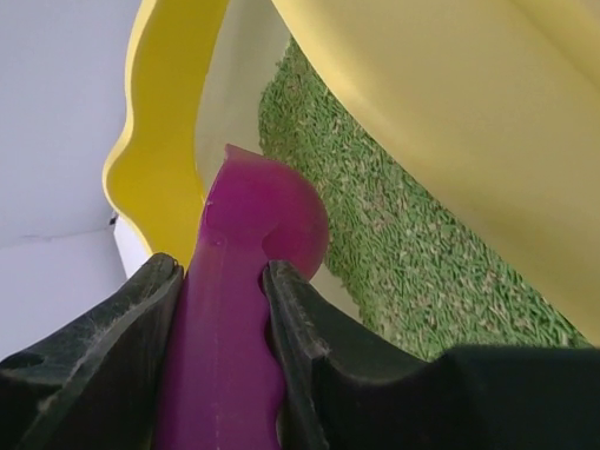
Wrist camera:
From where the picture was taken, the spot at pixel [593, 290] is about 4.9 inches away.
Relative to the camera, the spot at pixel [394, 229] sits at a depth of 12.4 inches.
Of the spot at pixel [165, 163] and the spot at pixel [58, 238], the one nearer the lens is the spot at pixel [165, 163].
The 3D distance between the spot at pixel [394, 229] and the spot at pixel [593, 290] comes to 7.5 inches.
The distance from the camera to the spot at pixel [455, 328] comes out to 11.0 inches.
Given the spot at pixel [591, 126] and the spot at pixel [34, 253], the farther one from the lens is the spot at pixel [34, 253].
